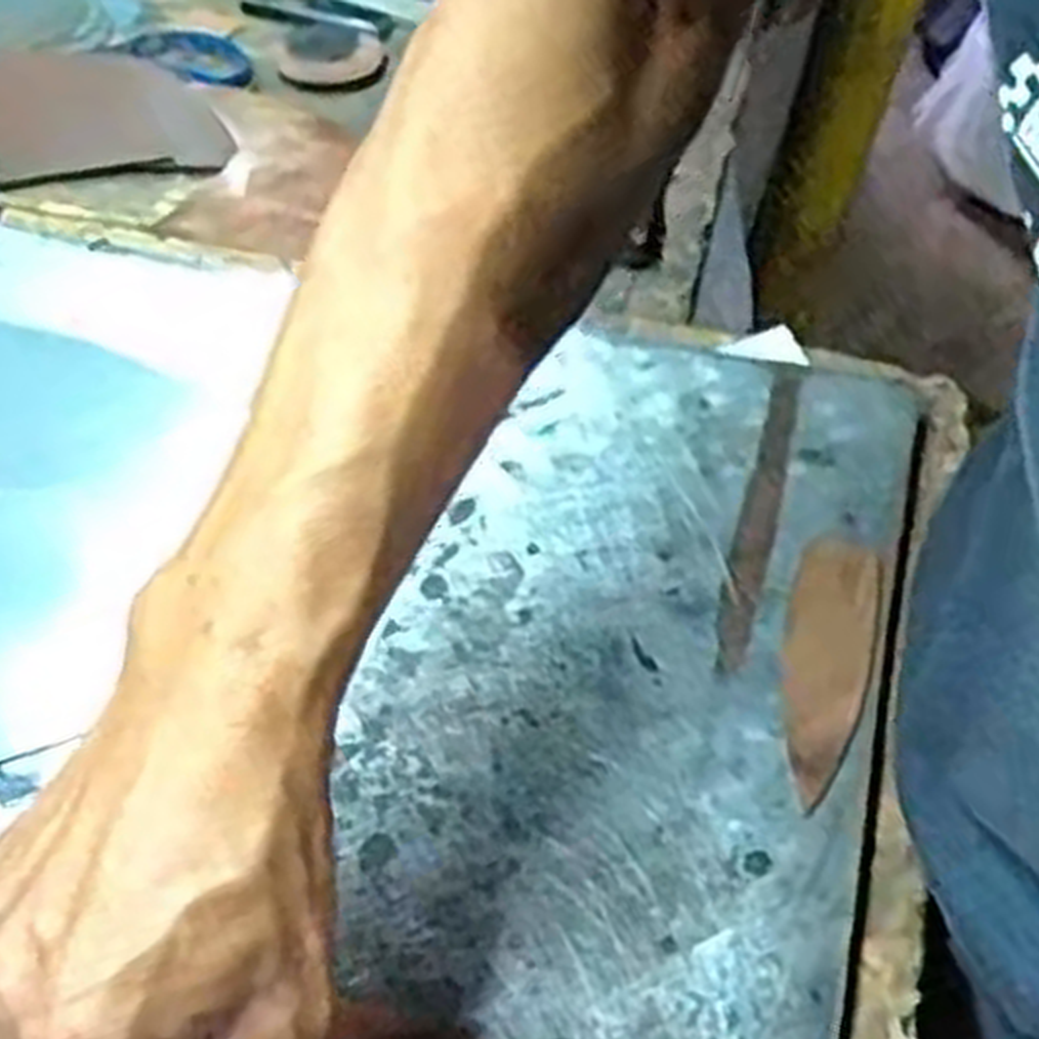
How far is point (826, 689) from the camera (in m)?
0.432
